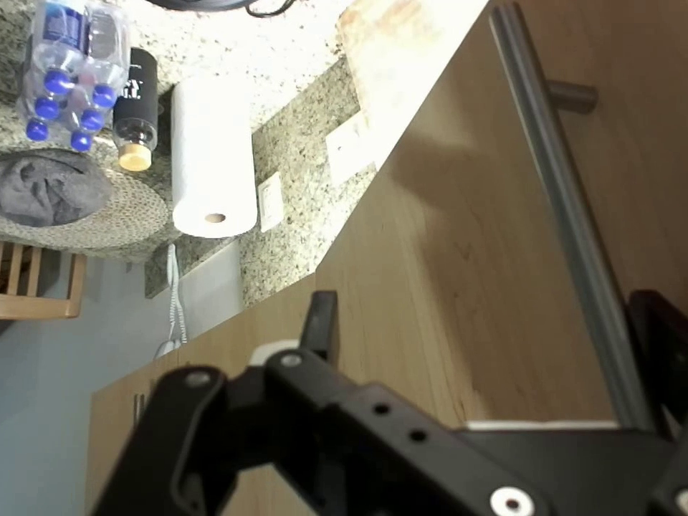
Seen from the camera, point (144, 151) lies at a depth of 0.938 m.
How much farther point (173, 302) is than point (208, 112) from the camera: 0.332 m.
Looking through the camera, point (284, 256) is about 1.088 m away.
Between point (144, 151) and point (208, 112), the distance is 0.176 m.
Of point (301, 359) and point (102, 99), the more distant from the viewpoint is point (102, 99).
